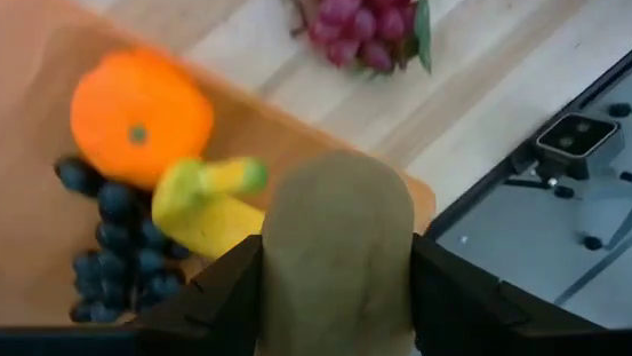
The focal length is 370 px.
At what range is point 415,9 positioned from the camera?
219 mm

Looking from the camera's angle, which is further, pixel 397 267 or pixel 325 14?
pixel 325 14

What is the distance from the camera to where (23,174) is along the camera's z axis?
21.6 centimetres

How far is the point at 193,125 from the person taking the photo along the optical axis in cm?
19.2

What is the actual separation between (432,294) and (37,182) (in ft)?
0.792

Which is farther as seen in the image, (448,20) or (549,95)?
(549,95)

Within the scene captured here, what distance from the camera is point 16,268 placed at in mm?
231

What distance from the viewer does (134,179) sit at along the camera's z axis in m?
0.191

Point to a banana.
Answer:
(207, 202)

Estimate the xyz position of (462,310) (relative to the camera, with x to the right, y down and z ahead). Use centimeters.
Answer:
(2.9, 2.6, 7.3)

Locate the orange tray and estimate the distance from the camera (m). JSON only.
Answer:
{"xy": [13, 202], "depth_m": 0.219}

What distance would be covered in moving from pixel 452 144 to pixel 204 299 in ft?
0.929

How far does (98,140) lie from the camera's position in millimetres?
176

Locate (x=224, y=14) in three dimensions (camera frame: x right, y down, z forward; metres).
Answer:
(-0.056, -0.100, 0.225)

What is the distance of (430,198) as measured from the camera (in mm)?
322

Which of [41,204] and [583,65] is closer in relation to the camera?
[41,204]

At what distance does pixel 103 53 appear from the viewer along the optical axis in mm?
210

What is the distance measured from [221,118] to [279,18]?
0.243 feet

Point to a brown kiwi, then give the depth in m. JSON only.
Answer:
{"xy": [338, 267], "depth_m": 0.088}

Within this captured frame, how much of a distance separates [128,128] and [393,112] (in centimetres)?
18.6
